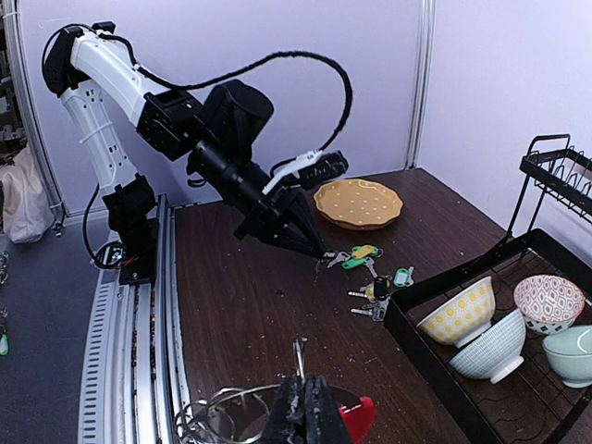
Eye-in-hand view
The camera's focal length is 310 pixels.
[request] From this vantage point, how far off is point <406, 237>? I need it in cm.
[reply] ~61.1 cm
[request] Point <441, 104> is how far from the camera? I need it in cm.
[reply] ~76.0 cm
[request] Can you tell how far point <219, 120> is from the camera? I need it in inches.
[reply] ~12.8 in
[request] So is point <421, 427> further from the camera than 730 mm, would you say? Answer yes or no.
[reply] no
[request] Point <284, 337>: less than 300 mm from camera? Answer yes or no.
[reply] no
